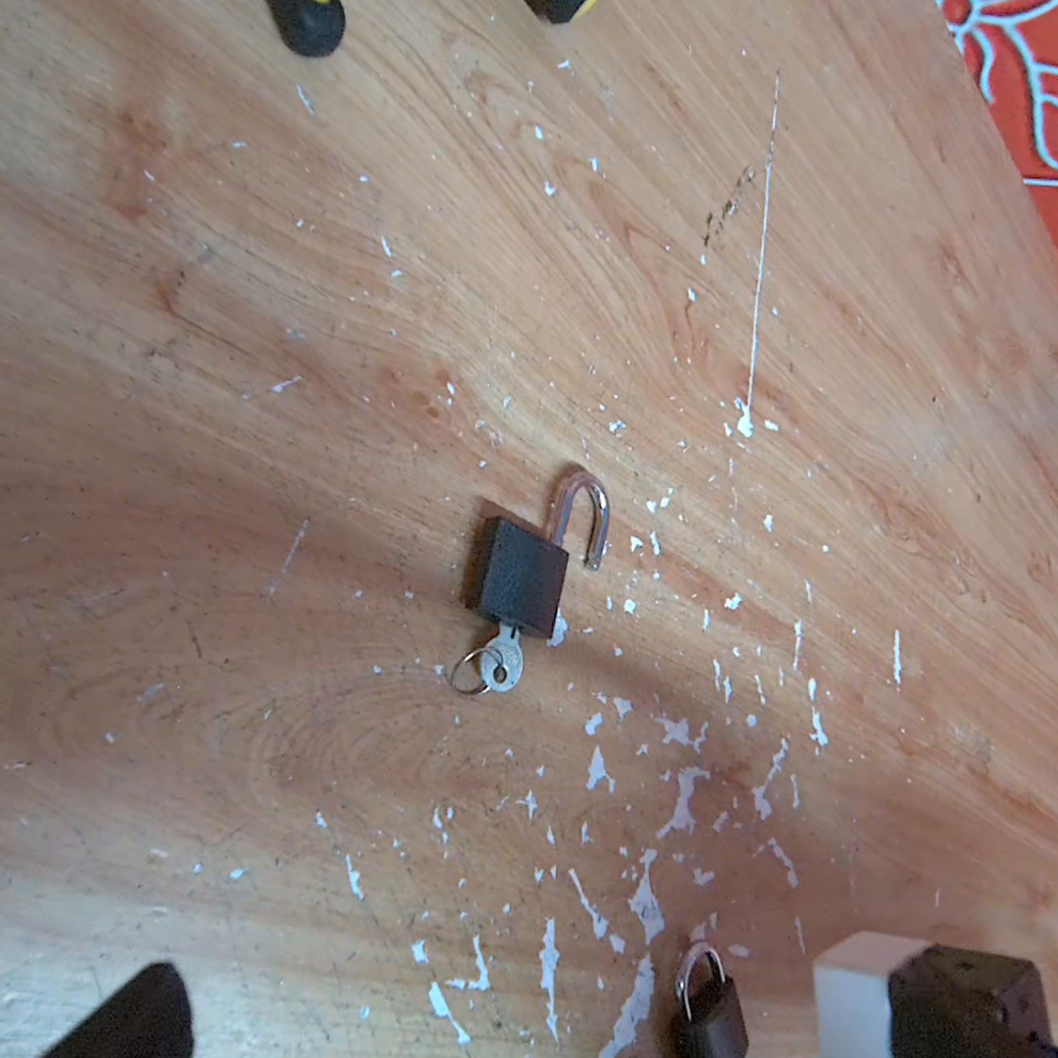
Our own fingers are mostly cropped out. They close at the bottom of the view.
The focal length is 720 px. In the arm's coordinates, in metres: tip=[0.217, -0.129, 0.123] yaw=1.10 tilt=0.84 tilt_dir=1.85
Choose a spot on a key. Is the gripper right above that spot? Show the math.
Key: at (498, 664)
Spot straight below the gripper: (239, 831)
Offset right in the image: about 0.077 m
Offset up in the image: about 0.038 m
Image right, in the arm's axes = (cos(yaw), sin(yaw)) = (cos(1.10), sin(1.10)) = (0.454, 0.891)
Image up, in the arm's axes = (-sin(yaw), cos(yaw)) = (-0.891, 0.454)
Move = offset right * image right + offset up * image up = 0.077 * (0.454, 0.891) + 0.038 * (-0.891, 0.454) = (0.001, 0.086) m
Target = tip + move = (0.217, -0.129) + (0.001, 0.086) = (0.218, -0.043) m
Length of the move = sqrt(0.001^2 + 0.086^2) = 0.086 m
Lined up (within 0.02 m)? 0.086 >= 0.02, so no
